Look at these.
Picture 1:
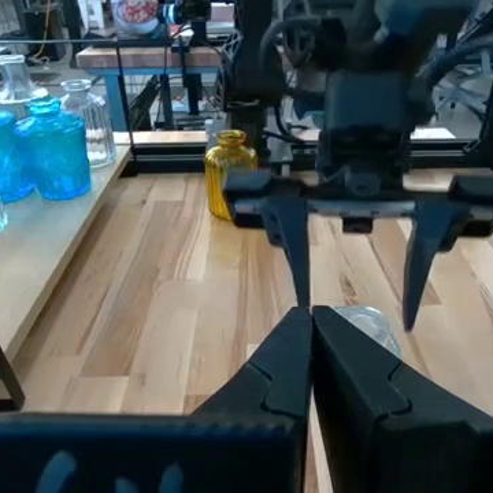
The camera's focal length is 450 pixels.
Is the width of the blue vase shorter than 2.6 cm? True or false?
False.
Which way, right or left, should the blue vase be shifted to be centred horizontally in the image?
right
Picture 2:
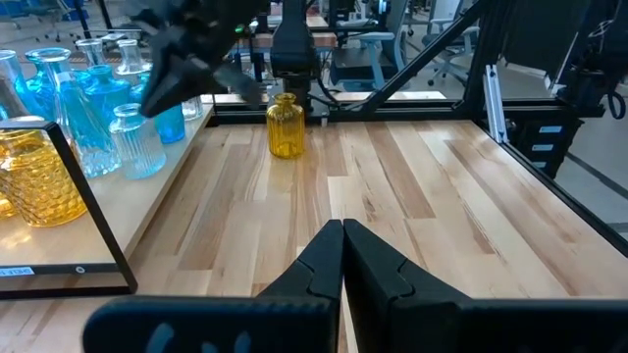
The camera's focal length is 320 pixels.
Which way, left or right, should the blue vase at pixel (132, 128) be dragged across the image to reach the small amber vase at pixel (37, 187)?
left
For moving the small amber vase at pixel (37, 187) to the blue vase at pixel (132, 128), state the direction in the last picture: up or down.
up
